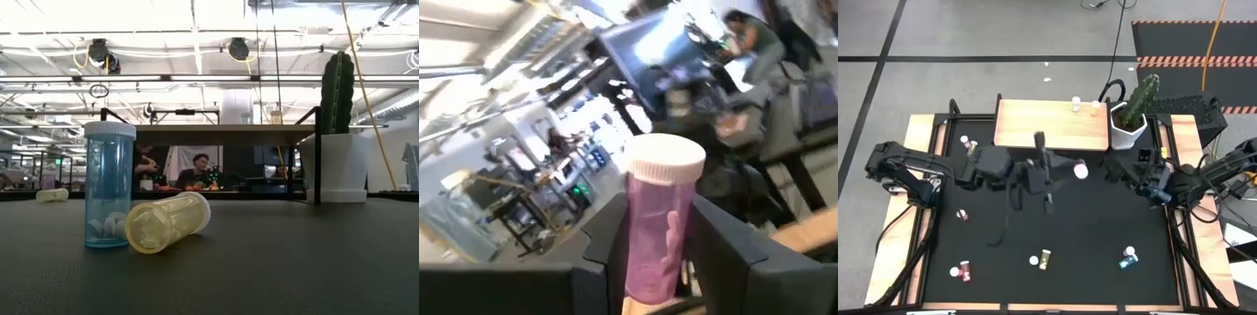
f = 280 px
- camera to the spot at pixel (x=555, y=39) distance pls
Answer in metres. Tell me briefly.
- I'd say 4.67 m.
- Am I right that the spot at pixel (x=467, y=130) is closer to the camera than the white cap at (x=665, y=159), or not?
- no
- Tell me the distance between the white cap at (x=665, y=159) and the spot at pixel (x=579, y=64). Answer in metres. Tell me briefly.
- My estimate is 5.37 m.
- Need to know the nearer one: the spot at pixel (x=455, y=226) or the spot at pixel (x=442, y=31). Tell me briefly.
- The spot at pixel (x=442, y=31), it seems.
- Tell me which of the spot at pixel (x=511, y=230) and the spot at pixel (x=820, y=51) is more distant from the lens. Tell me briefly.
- I think the spot at pixel (x=511, y=230).
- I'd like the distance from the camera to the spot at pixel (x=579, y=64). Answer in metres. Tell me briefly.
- About 5.11 m from the camera.
